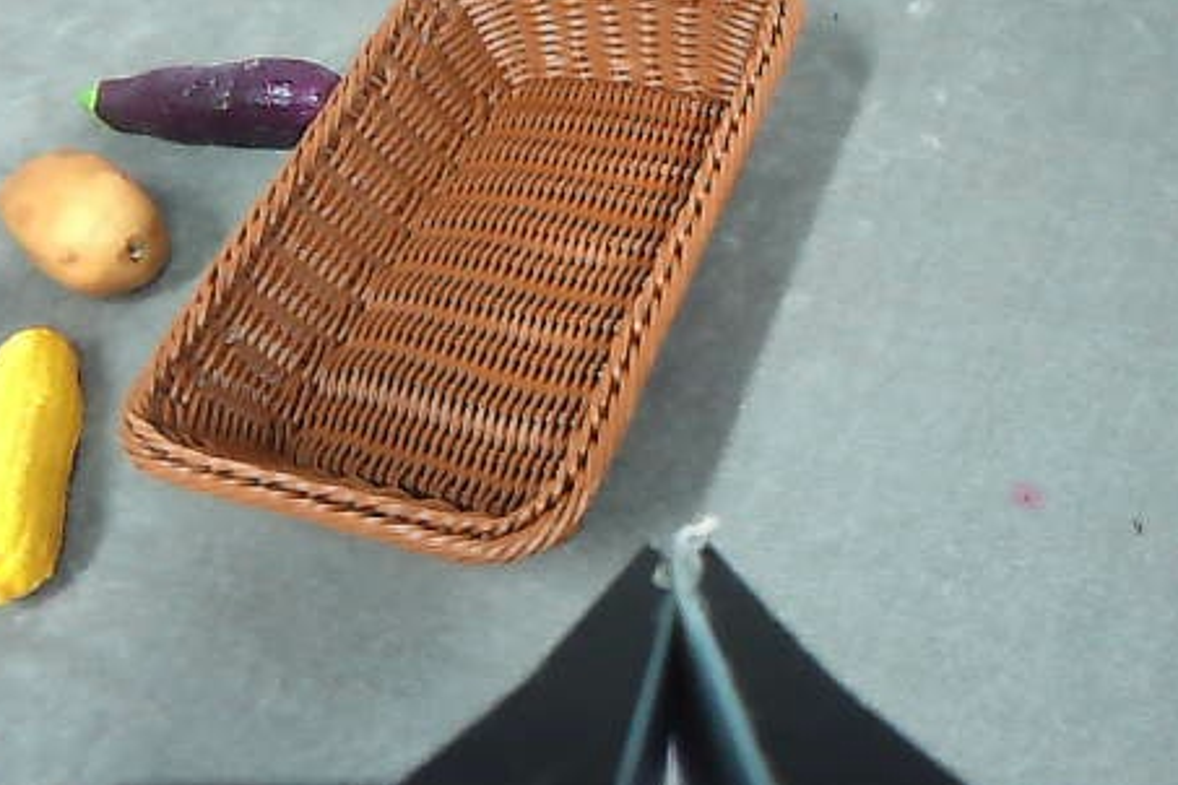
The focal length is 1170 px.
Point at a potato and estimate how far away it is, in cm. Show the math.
Location: (84, 222)
Opposite edges: (23, 161), (146, 284)
Size in the image = sqrt((146 - 23)^2 + (284 - 161)^2) = 174 px
Actual size ≈ 7.9 cm
Distance from the camera = focal length * actual size / size in the image = 1170 * 7.9 / 174 = 53.1 cm
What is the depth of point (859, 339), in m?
0.461
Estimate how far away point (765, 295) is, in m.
0.484
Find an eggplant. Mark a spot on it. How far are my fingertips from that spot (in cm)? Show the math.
Where the fingertips would meet: pixel (690, 568), depth ≈ 13.4 cm
Eggplant: pixel (222, 100), depth ≈ 57.9 cm
Forward = object depth - fingertip depth = 57.9 - 13.4 = 44.5 cm
Right of the fingertips ≈ -23.1 cm
Down from the fingertips ≈ -14.5 cm
Straight-line distance = sqrt(forward^2 + right^2 + down^2) = sqrt(44.5^2 + (-23.1)^2 + (-14.5)^2) = 52.2 cm
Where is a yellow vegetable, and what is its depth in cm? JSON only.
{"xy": [11, 463], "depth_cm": 47.2}
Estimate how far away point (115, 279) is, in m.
0.537
